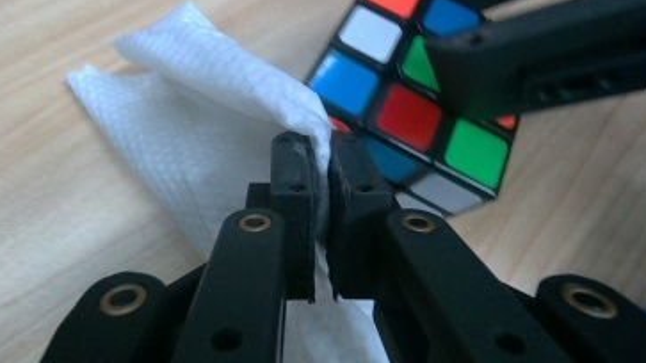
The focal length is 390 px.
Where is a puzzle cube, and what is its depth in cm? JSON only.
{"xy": [438, 153], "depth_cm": 9.7}
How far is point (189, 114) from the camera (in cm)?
12.5
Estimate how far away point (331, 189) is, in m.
0.083
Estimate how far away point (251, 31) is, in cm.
16.9
